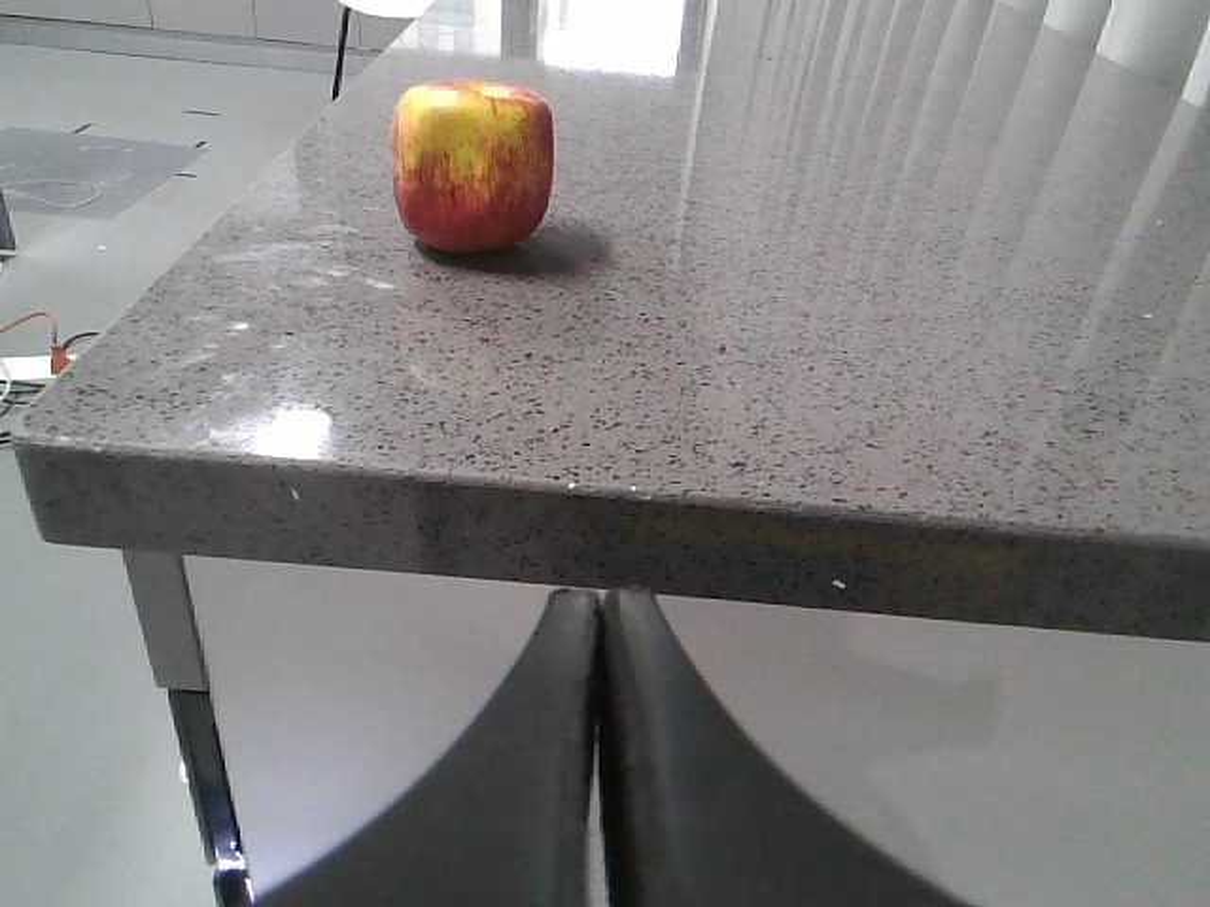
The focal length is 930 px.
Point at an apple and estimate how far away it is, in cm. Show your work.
Pixel: (475, 165)
Edge pixels: (394, 167), (553, 167)
Apparent size = 553 - 394 = 159 px
Physical size ≈ 6.4 cm
Distance = focal length × physical size / apparent size = 930 × 6.4 / 159 = 37.4 cm
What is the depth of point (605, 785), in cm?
8.7
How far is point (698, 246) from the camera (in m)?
0.436
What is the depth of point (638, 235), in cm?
44.0
